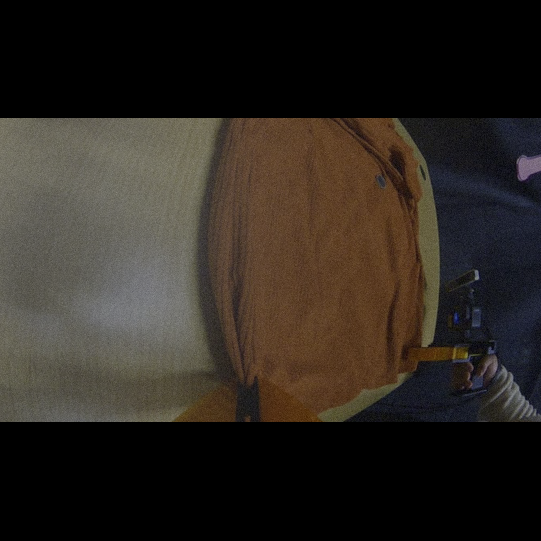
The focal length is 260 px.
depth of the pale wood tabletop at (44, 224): 2.8 in
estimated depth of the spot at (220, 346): 5.1 in
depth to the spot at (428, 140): 22.1 in
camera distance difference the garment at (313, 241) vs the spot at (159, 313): 2.7 in
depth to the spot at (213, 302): 5.0 in
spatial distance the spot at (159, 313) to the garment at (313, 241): 4.5 in
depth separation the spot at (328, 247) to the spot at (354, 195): 1.3 in
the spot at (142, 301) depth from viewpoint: 4.0 in
